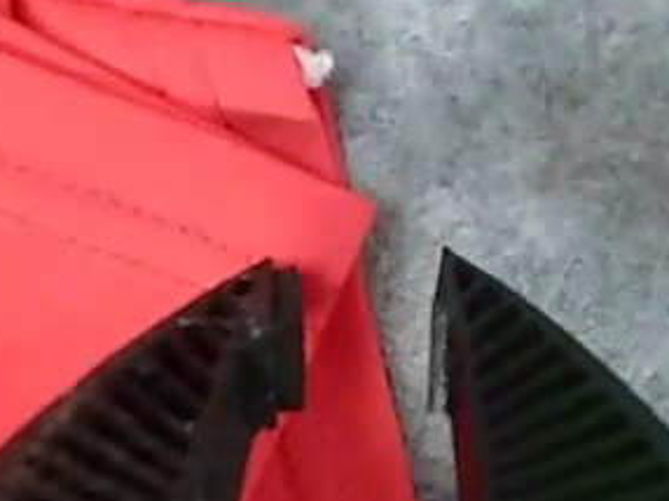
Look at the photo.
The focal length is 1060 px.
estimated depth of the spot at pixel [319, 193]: 13.5 cm
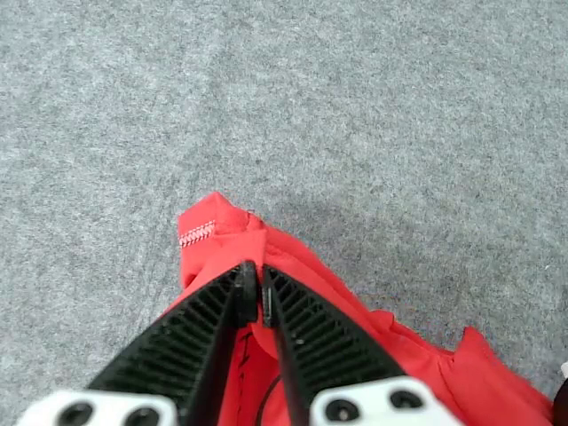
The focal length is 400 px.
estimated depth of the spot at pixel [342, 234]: 26.9 cm
